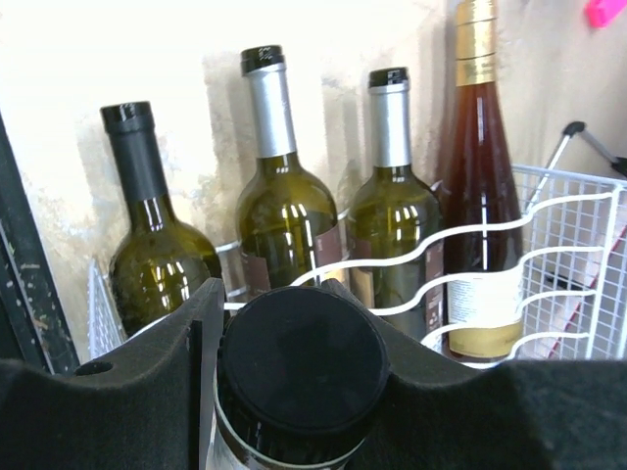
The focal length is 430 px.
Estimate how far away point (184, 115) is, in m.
0.303
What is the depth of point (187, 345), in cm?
9.0
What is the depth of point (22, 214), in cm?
28.6
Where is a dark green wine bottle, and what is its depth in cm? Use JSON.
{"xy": [288, 220], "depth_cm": 28.2}
